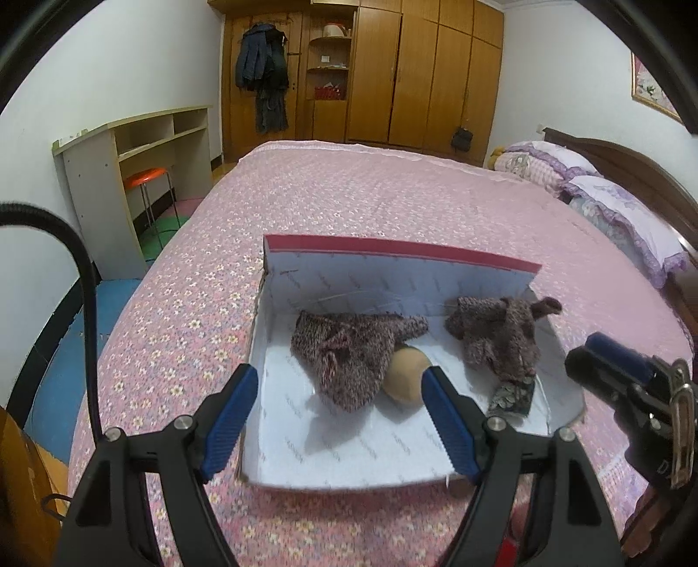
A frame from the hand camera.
How far is the dark patterned cloth located at column 513, row 395 to the wardrobe located at column 419, row 74?
2901 mm.

quick q: the orange stool located at column 146, row 175 farther from cam than the wardrobe located at column 419, row 74?
Nope.

camera to the dark patterned cloth located at column 513, row 395 distance pls
182 mm.

From the camera, how far is point column 266, row 415?
186 mm.

Which is the far one, point column 435, row 337 or point column 187, row 346?
Point column 435, row 337.

How far away from the viewer does point column 331, row 383 sit?
169 mm.

Find the depth of point column 527, row 312.
190 mm.

How distant is point column 485, row 266 from the orange stool located at column 146, row 175?
1449 mm.

